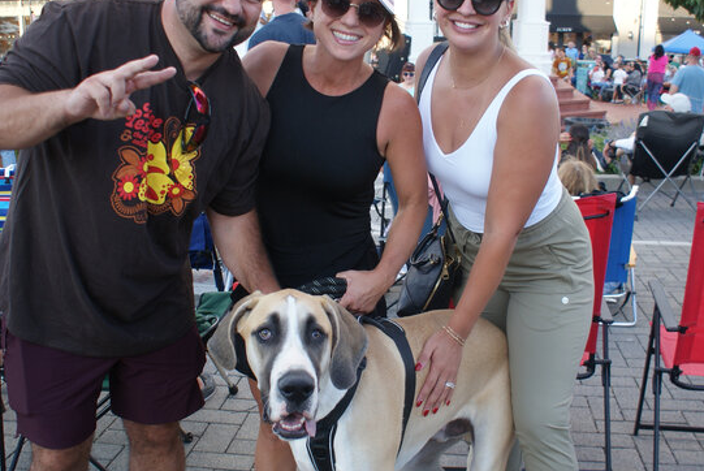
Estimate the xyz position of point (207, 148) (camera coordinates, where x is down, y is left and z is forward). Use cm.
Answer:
(-29, 48, 247)

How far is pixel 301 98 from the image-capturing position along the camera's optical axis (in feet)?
8.71

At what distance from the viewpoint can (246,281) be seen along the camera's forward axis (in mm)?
2741

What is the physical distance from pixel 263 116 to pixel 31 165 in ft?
2.53

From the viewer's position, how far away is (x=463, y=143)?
2552 mm

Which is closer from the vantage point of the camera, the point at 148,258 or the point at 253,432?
the point at 148,258

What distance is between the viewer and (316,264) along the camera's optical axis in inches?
109

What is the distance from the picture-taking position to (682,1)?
14.1 metres

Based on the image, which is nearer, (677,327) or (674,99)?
(677,327)

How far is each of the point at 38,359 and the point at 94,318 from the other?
0.26 meters

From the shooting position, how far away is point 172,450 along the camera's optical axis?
2.87m

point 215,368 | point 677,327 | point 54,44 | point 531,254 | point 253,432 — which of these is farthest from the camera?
point 215,368

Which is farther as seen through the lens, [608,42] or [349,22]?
[608,42]

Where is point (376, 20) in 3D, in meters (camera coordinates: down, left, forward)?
(-0.75, -0.09, 2.59)

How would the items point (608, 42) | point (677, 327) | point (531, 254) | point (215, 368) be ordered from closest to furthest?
point (531, 254) < point (677, 327) < point (215, 368) < point (608, 42)

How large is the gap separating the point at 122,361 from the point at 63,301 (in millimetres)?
364

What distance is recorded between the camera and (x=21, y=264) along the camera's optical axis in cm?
242

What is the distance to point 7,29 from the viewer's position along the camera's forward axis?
2138 inches

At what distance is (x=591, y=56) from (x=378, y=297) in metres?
34.4

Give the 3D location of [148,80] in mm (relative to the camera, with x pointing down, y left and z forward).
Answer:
(-430, 561, 2060)

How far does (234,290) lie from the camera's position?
3009 millimetres

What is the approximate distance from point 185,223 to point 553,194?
1.33 m

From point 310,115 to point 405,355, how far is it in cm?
91
